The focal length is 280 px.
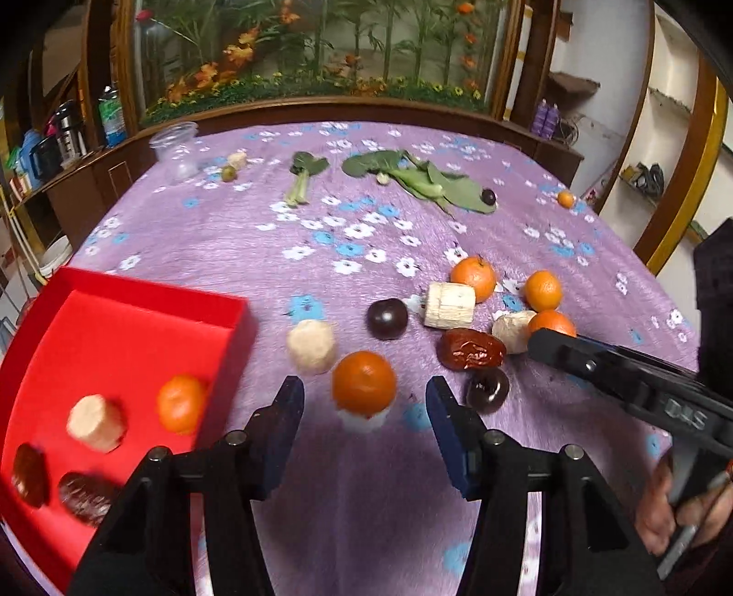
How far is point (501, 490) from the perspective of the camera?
2.09 inches

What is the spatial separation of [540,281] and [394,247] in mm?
131

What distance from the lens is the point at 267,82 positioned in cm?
88.0

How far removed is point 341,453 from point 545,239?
1.094 feet

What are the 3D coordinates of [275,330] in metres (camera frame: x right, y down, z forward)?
(-0.060, 0.014, 0.182)

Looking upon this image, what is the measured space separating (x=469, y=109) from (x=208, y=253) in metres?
1.44

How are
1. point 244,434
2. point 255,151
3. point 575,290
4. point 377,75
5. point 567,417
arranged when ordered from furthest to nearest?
point 377,75 → point 255,151 → point 575,290 → point 567,417 → point 244,434

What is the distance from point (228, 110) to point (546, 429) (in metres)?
1.35

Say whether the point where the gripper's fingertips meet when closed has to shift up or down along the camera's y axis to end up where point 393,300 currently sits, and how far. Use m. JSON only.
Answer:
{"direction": "up", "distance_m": 0.040}

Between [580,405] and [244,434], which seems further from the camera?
[580,405]

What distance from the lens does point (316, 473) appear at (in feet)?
0.41

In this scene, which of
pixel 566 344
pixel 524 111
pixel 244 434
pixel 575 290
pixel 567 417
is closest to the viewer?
pixel 244 434

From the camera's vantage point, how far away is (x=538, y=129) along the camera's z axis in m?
1.06

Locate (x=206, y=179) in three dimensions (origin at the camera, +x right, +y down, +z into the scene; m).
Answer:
(-0.230, -0.186, 0.330)

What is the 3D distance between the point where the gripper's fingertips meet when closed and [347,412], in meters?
0.03

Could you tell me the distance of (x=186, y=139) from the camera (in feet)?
0.95

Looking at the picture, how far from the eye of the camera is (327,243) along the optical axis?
0.24 meters

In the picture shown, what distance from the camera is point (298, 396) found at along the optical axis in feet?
0.36

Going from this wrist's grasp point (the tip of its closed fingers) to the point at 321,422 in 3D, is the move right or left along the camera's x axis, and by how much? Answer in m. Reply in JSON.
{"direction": "left", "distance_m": 0.024}

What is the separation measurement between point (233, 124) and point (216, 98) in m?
0.17

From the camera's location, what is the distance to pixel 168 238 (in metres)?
0.24

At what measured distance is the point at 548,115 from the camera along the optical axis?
0.96 m

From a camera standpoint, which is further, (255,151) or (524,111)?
(524,111)

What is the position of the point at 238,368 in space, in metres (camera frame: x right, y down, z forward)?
(-0.073, 0.035, 0.150)

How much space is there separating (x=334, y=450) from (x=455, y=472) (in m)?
0.08

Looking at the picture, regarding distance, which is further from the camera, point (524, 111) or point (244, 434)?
point (524, 111)

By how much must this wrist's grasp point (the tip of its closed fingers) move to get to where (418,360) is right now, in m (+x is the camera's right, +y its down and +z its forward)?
(0.034, -0.002, 0.045)
